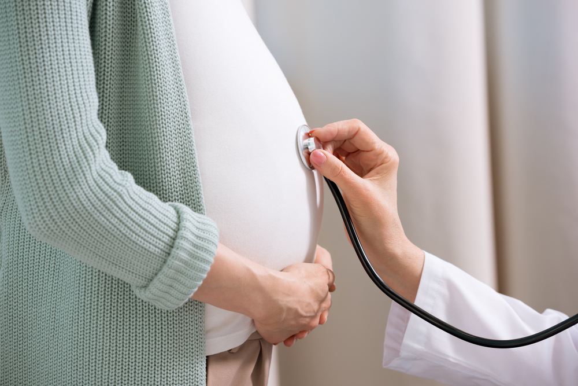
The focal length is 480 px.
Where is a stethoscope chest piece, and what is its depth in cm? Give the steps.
Location: (306, 145)
Opposite edges: (304, 124), (310, 169)
Size in the image = sqrt((310 - 304)^2 + (169 - 124)^2) = 45 px
Real size ≈ 4.5 cm
Distance = focal length * real size / size in the image = 480 * 4.5 / 45 = 48.0 cm
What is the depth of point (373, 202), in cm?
49.8
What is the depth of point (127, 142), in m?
0.392
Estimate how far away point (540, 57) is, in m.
0.645
